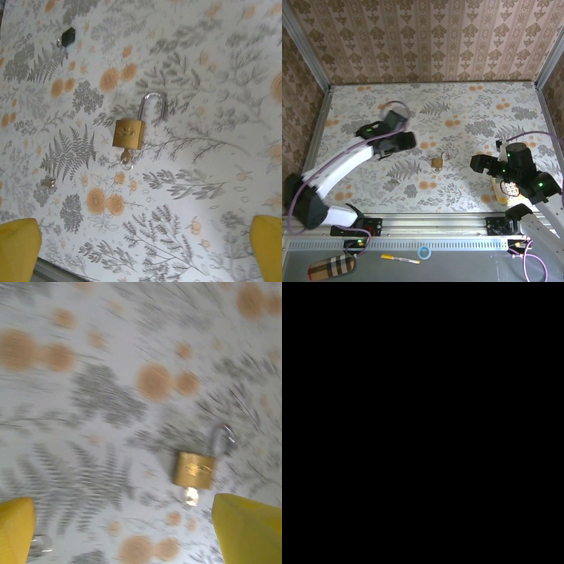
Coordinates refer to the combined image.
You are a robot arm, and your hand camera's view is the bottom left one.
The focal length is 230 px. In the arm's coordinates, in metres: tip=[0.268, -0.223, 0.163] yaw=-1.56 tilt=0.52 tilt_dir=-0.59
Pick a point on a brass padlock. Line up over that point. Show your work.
Brass padlock: at (195, 469)
Where the gripper would land: (78, 452)
Offset right in the picture ≈ 0.129 m
Offset up in the picture ≈ -0.023 m
Picture right, in the arm's axes = (cos(yaw), sin(yaw)) = (cos(-1.56), sin(-1.56)) = (0.011, -1.000)
Picture up, in the arm's axes = (-sin(yaw), cos(yaw)) = (1.000, 0.011)
Move = offset right * picture right + offset up * picture up = 0.129 * (0.011, -1.000) + (-0.023) * (1.000, 0.011) = (-0.022, -0.129) m
Goal = tip + move = (0.268, -0.223) + (-0.022, -0.129) = (0.246, -0.352) m
Length of the move = sqrt((-0.022)^2 + (-0.129)^2) = 0.131 m
Lined up to begin with (within 0.02 m)? 0.131 >= 0.02, so no
